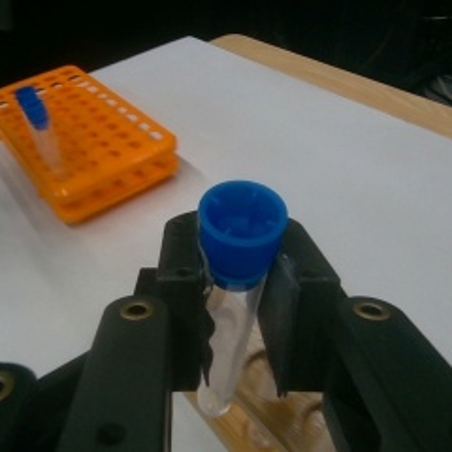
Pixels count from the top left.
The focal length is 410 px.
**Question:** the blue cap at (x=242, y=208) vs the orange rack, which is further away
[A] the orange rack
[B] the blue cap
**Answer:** A

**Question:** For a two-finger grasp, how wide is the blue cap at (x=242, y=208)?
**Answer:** 1.5 cm.

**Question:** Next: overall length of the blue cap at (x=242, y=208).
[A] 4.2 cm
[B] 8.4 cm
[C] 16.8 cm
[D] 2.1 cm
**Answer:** D

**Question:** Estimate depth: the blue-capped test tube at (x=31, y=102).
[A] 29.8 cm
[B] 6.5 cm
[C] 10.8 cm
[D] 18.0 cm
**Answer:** A

